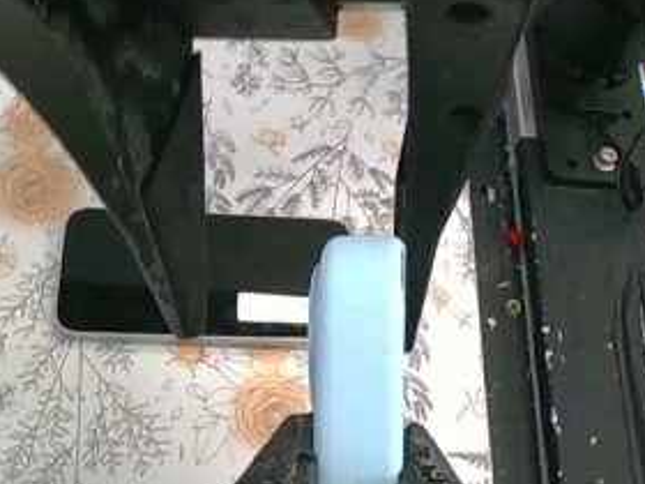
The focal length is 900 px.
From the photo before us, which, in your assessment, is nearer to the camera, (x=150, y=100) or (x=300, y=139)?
(x=150, y=100)

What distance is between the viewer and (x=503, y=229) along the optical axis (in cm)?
51.8

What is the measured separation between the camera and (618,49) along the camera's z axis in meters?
0.528

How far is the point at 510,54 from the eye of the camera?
0.159 meters

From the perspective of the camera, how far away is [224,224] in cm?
47.2

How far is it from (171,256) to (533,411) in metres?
0.293

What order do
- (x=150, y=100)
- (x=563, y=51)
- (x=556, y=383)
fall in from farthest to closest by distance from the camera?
(x=563, y=51), (x=556, y=383), (x=150, y=100)

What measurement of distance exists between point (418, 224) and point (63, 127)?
0.256ft

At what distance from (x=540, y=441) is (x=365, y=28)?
0.888ft

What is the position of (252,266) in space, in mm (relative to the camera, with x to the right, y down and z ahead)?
(-35, 13, 463)

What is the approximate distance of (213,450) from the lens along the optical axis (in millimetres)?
422

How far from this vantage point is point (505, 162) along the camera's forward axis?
1.767 feet

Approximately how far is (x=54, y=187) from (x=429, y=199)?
327 millimetres

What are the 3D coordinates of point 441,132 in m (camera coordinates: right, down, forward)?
(0.024, -0.022, 0.181)

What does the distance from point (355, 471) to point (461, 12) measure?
0.078 metres

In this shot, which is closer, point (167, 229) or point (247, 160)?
point (167, 229)

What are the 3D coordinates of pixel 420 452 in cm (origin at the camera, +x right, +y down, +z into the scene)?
(1.4, 2.9, 12.3)

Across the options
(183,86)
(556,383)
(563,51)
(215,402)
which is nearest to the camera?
(183,86)

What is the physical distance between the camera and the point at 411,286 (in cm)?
21.5

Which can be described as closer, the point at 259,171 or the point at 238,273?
the point at 238,273

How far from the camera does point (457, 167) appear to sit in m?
0.187

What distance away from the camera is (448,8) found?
0.149 m

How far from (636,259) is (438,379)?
5.62 inches
